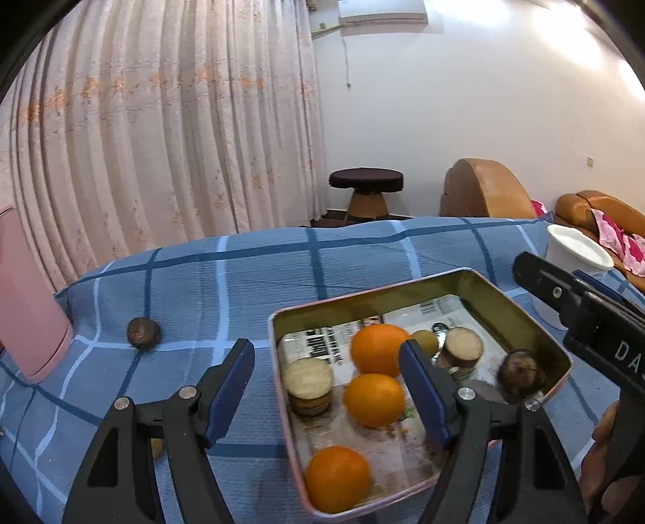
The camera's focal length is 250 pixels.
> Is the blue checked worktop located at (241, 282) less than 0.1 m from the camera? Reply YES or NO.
NO
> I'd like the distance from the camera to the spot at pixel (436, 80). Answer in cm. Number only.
151.0
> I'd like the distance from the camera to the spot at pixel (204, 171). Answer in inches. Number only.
42.6
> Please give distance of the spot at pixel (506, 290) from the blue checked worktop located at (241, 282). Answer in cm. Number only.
31.3
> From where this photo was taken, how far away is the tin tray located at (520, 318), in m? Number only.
0.159
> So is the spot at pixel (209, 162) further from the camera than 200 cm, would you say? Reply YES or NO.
NO
